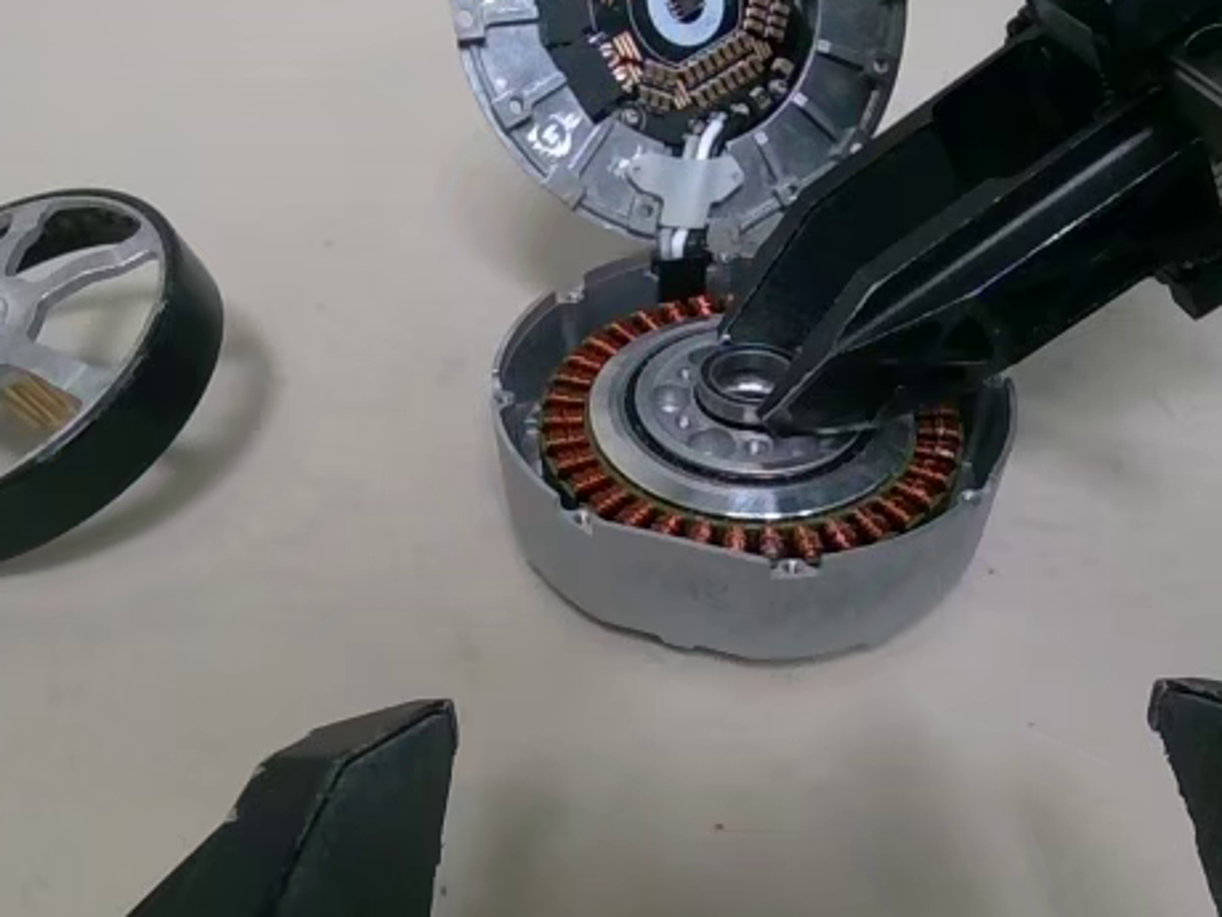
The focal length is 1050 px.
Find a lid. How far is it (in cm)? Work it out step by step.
Position in the image: (670, 97)
Opposite edges: (484, 110), (883, 110)
Apparent span = 883 − 484 = 399 px
True span ≈ 7.7 cm
Distance = focal length × true span ÷ apparent span = 1050 × 7.7 ÷ 399 = 20.3 cm
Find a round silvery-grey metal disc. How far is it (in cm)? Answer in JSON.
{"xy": [593, 163], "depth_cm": 19.9}
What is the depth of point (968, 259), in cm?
15.2
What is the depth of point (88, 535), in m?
0.187
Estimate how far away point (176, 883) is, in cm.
6.9
